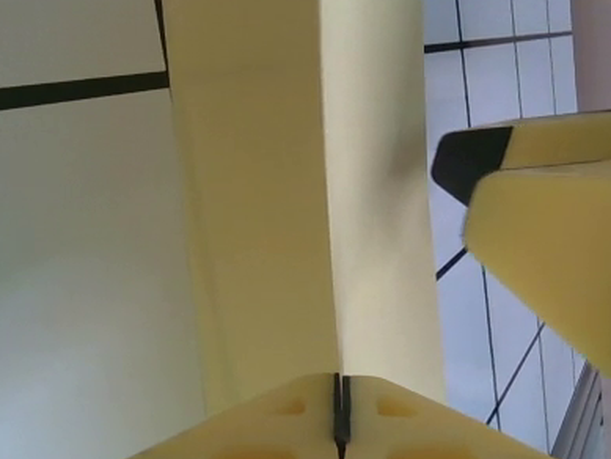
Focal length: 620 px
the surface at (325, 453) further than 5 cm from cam Yes
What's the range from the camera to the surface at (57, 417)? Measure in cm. 12.5 cm
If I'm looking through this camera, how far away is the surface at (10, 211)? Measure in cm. 11.5 cm
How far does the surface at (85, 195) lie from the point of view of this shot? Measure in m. 0.128 m
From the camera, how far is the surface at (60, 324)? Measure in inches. 4.9 in
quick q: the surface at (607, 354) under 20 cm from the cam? Yes
